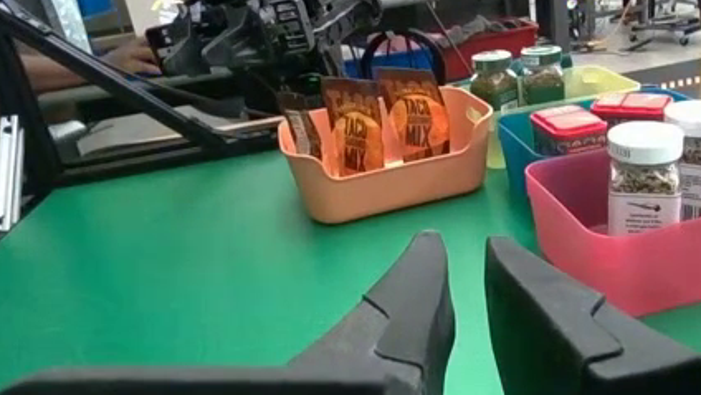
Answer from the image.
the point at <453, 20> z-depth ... 121.4 inches
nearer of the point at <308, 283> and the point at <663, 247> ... the point at <663, 247>
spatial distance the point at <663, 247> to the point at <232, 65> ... 15.8 inches
